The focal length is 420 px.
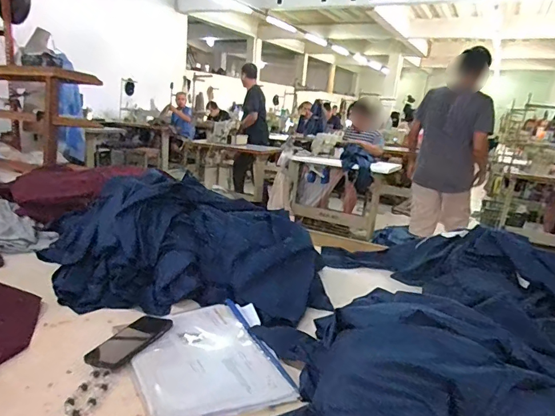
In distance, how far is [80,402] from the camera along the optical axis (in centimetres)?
59.5

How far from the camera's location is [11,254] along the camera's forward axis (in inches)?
42.29

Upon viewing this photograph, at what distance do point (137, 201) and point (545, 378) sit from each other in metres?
0.934

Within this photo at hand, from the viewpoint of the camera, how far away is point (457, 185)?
2.651 m

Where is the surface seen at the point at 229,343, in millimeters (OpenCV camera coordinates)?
(-88, 248, 750)

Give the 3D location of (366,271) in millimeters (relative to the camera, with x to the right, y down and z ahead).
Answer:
(252, 183, 1197)

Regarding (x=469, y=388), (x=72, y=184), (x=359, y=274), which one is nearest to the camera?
(x=469, y=388)

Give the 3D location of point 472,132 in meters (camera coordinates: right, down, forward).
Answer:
(1.104, -0.428, 2.453)

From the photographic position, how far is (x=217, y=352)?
727mm

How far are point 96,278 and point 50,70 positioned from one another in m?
1.363

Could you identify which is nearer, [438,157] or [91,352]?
[91,352]

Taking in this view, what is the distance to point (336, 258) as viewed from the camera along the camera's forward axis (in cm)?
129.3

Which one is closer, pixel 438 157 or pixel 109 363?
pixel 109 363

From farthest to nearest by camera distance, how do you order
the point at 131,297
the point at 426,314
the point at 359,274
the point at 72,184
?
the point at 72,184, the point at 359,274, the point at 131,297, the point at 426,314

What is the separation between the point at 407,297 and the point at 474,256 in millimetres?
406

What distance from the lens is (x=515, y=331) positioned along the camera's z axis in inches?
31.57

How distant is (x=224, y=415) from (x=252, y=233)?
1.688ft

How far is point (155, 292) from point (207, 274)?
12.2cm

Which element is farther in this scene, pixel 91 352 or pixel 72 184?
pixel 72 184

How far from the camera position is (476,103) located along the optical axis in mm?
2392

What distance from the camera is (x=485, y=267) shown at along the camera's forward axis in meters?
0.990

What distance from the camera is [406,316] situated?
663 mm

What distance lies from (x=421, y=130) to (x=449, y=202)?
1.599ft
